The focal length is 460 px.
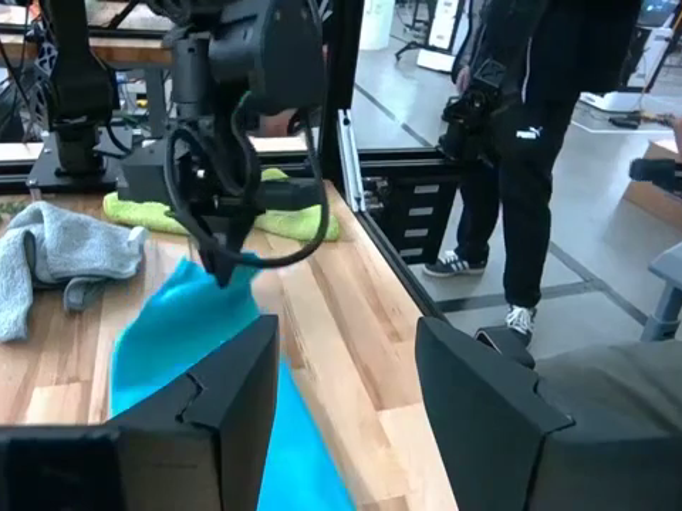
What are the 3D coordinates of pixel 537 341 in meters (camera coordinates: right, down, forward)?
(0.743, 0.327, 1.782)

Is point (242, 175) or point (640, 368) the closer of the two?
point (242, 175)

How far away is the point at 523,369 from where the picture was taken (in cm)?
7.8

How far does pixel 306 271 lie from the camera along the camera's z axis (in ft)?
1.780

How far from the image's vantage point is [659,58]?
4.697m

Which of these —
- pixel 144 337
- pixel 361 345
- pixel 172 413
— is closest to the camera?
pixel 172 413

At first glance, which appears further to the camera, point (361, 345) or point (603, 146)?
point (603, 146)

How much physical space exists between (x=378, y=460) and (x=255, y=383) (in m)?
0.307

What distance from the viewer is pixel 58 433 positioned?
0.033 metres

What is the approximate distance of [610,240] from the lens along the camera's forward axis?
2529mm

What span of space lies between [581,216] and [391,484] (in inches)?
110.17

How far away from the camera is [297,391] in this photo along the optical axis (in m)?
0.390

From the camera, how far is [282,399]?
38.0cm

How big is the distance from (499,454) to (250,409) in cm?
3.9

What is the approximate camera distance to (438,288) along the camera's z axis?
202.7cm

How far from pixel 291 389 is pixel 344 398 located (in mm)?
46

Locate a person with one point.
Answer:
[539,128]

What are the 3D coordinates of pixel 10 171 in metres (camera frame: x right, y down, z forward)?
(-0.480, -0.123, 0.637)
